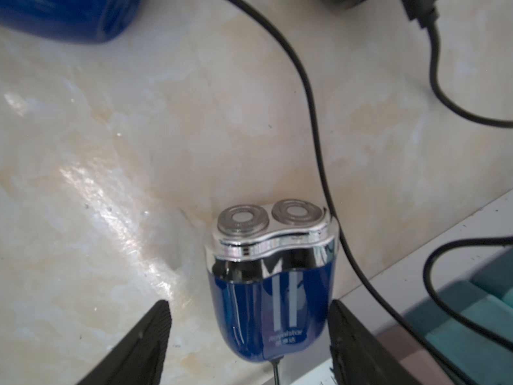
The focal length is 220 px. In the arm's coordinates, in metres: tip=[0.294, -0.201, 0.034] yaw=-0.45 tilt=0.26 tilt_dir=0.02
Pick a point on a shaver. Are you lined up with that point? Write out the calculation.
Shaver: at (269, 282)
Spot straight below the gripper: (249, 312)
Offset right in the image ≈ 0.006 m
Offset up in the image ≈ 0.023 m
Image right, in the arm's axes = (cos(yaw), sin(yaw)) = (cos(-0.45), sin(-0.45)) = (0.900, -0.435)
Image up, in the arm's axes = (-sin(yaw), cos(yaw)) = (0.435, 0.900)
Move = offset right × image right + offset up × image up = 0.006 × (0.900, -0.435) + 0.023 × (0.435, 0.900) = (0.015, 0.018) m
Target = tip + move = (0.294, -0.201) + (0.015, 0.018) = (0.309, -0.183) m
Length of the move = √(0.015² + 0.018²) = 0.023 m
Lined up (within 0.02 m)? 0.023 ≥ 0.02, so no
